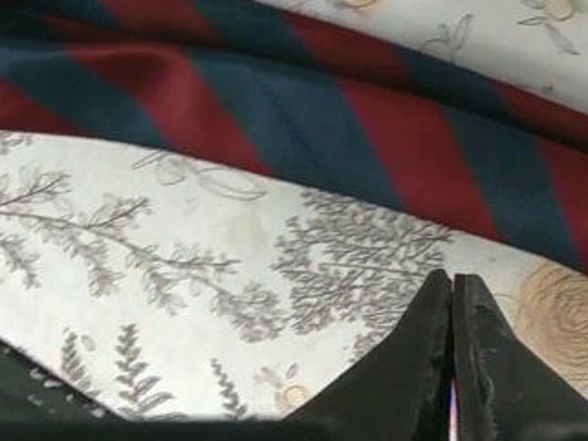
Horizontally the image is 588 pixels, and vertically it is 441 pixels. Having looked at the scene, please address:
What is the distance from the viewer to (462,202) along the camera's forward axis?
0.211 meters

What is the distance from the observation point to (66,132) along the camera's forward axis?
236 mm

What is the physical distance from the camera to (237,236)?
245mm

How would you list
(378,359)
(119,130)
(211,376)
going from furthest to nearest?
(211,376) → (119,130) → (378,359)

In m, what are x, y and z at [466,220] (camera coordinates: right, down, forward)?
(0.047, 0.000, 0.212)

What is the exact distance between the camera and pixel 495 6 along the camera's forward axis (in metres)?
0.211

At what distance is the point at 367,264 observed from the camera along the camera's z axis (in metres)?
0.235

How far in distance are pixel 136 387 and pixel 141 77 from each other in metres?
0.099

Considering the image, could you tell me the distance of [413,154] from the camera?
0.695ft

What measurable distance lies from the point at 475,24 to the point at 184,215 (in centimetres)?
10.3

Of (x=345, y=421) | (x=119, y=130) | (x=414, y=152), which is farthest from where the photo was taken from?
(x=119, y=130)

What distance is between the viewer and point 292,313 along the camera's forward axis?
24.4cm

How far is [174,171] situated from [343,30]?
0.067 metres

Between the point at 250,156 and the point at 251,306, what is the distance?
1.90 inches

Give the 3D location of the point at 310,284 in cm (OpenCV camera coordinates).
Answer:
(0.6, 1.9, 24.1)

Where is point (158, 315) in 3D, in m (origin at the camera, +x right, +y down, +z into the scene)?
(-0.040, 0.029, 0.257)

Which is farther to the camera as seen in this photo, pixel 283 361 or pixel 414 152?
pixel 283 361

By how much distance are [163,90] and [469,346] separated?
144 mm

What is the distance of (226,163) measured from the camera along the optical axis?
0.231 m

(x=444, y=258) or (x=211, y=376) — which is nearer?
(x=444, y=258)

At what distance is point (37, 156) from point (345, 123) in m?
0.100

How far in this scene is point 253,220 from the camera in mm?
243

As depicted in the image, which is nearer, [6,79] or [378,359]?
[378,359]
